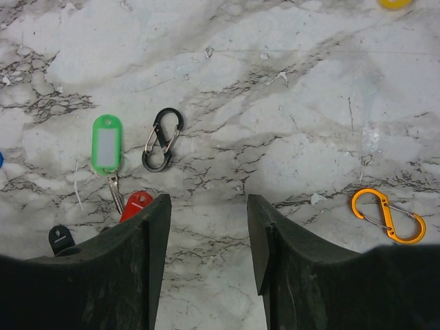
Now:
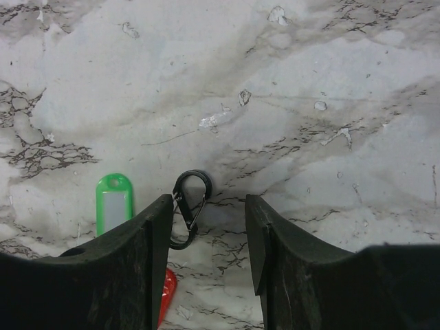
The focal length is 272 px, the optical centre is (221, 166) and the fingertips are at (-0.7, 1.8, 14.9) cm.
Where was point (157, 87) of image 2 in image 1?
[144, 47]
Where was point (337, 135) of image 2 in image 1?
[277, 77]
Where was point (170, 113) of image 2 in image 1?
[154, 66]
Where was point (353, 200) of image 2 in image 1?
[291, 127]
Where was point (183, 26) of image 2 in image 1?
[164, 2]
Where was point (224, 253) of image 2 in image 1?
[193, 177]
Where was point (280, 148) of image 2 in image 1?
[235, 89]
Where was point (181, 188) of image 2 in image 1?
[160, 123]
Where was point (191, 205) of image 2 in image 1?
[167, 138]
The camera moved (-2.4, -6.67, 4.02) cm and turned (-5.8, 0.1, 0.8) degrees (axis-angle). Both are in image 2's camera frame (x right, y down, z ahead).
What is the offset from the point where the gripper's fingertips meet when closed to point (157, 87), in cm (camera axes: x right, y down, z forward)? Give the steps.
In image 1: (144, 47)
Lens distortion: small
Corrected for the turn = (144, 47) rotated by (5.8, -0.1, -0.8) degrees = (138, 14)
Disparity in y = 14 - 87 = -73 px
Pixels from centre = 14 - 166 = -152 px
Depth = (focal length * move down - pixels from centre * move ahead) / disparity = (272 * (-6.67) - (-152) * 4.02) / (-73) = (-1814.24 - (-611.04)) / (-73) = -1203.2 / (-73) = 16.5 cm
Right of the camera = (x - centre x) * depth / focal length = (157 - 221) * 16.5 / 272 = -3.9 cm
Down from the camera = (y - centre y) * depth / focal length = (87 - 166) * 16.5 / 272 = -4.8 cm
Offset = (right, down, depth) - fingertips = (-3.9, -4.8, 16.5) - (-0.7, 1.8, 14.9) = (-3.2, -6.6, 1.6) cm
Is that point where the fingertips would close? no
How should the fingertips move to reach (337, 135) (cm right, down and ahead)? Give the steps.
In image 1: (277, 77)
Lens distortion: small
Corrected for the turn = (277, 77) rotated by (5.8, -0.1, -0.8) degrees = (277, 45)
Disparity in y = 45 - 135 = -90 px
Pixels from centre = 45 - 166 = -121 px
Depth = (focal length * move down - pixels from centre * move ahead) / disparity = (272 * (-6.67) - (-121) * 4.02) / (-90) = (-1814.24 - (-486.42)) / (-90) = -1327.82 / (-90) = 14.8 cm
Right of the camera = (x - centre x) * depth / focal length = (337 - 221) * 14.8 / 272 = 6.3 cm
Down from the camera = (y - centre y) * depth / focal length = (135 - 166) * 14.8 / 272 = -1.7 cm
Offset = (right, down, depth) - fingertips = (6.3, -1.7, 14.8) - (-0.7, 1.8, 14.9) = (7.0, -3.5, -0.1) cm
Is that point where the fingertips would close? no
